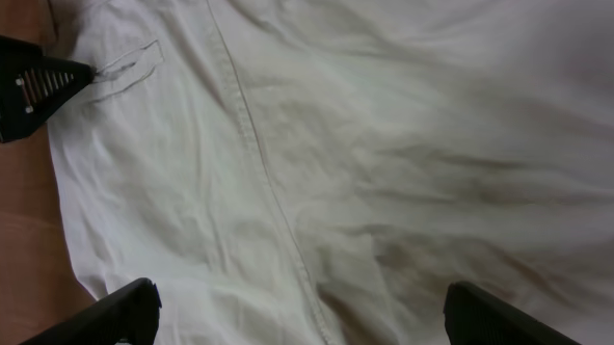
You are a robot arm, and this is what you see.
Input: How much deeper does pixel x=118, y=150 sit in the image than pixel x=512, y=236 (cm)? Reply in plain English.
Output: 14.1 cm, approximately.
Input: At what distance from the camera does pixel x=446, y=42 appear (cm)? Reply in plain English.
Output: About 18.6 cm.
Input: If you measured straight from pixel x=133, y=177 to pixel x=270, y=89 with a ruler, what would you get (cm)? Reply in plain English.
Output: 17.6 cm
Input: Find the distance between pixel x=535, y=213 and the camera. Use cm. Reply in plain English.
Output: 17.9 cm.
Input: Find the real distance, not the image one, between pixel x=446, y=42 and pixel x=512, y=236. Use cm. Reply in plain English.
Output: Straight line: 11.3 cm.
